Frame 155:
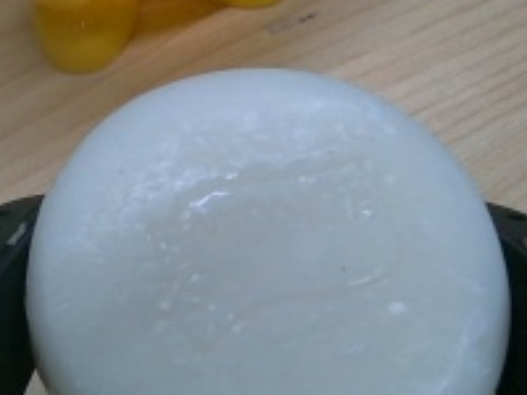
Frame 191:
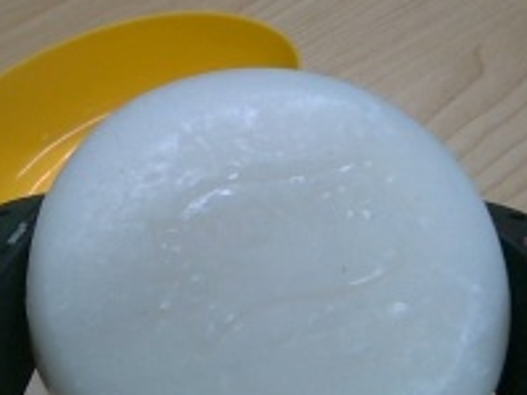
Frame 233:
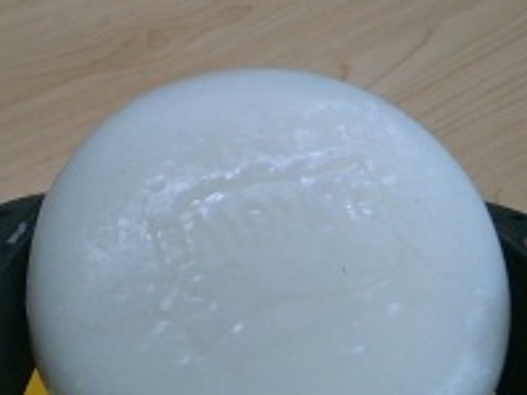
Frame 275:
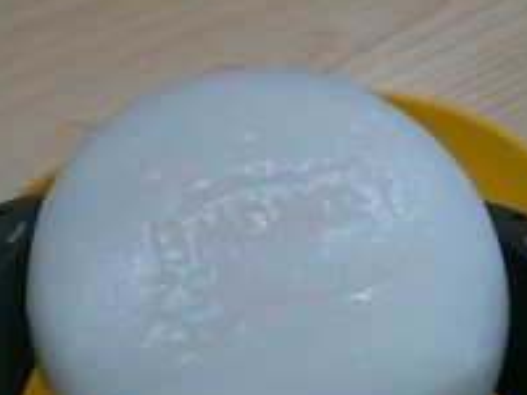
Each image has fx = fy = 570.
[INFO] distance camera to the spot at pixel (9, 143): 0.16 meters
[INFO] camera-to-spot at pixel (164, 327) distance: 0.07 meters
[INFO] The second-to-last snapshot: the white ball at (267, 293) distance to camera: 0.07 meters
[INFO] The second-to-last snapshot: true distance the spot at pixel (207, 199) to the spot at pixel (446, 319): 0.03 meters
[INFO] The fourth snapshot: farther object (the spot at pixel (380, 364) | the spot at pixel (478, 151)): the spot at pixel (478, 151)
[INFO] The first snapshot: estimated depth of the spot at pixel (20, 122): 0.17 meters
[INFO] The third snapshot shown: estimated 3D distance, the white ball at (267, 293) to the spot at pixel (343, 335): 0.01 meters
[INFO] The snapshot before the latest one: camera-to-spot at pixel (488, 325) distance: 0.08 meters
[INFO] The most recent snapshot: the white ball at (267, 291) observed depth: 0.07 meters
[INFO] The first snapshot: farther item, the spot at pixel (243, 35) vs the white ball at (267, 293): the spot at pixel (243, 35)
